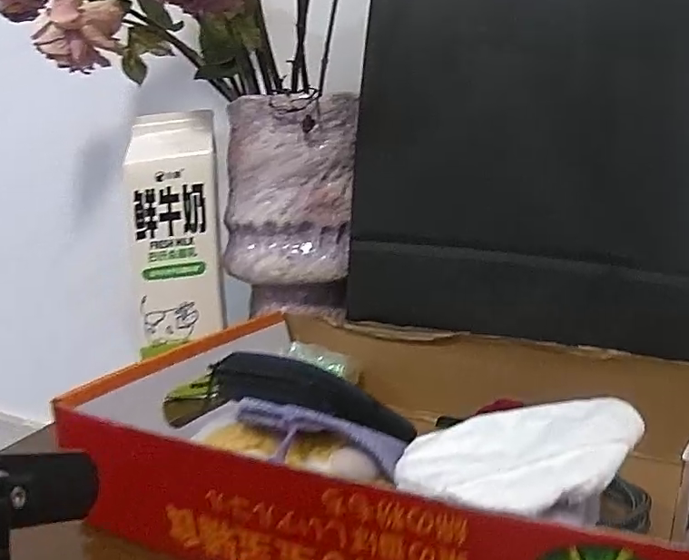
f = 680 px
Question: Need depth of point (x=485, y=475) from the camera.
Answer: 26.0 cm

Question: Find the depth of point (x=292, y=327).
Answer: 52.8 cm

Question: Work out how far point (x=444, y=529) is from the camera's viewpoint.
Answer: 22.5 cm

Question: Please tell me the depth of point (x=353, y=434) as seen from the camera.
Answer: 29.9 cm

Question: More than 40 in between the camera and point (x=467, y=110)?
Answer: no

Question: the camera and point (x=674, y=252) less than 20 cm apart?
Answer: no

